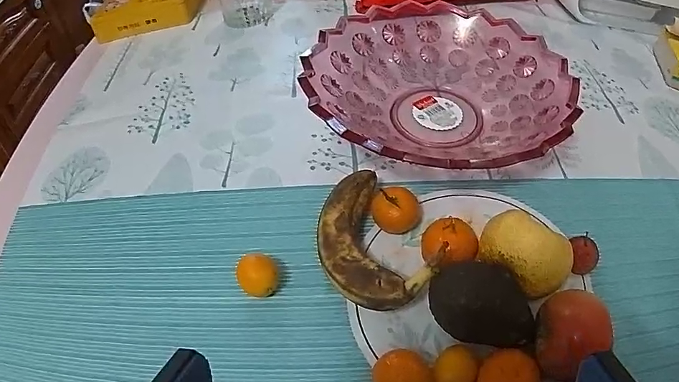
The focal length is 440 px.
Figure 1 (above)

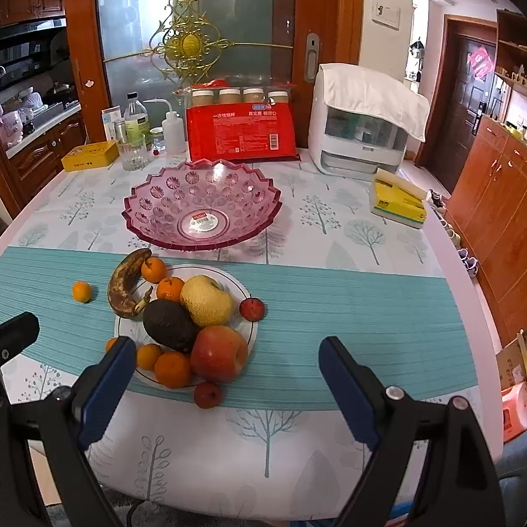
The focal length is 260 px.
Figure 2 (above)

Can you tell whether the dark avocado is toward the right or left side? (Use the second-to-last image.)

right

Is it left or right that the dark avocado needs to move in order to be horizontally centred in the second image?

right

